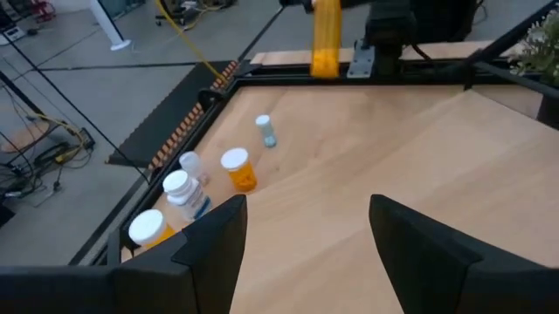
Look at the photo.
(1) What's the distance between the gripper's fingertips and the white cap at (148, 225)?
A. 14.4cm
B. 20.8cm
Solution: A
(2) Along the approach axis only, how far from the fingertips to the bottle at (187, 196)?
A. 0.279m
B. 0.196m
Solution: A
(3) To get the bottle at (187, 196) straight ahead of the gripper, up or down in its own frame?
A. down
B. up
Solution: A
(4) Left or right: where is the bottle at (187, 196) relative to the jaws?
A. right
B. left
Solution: B
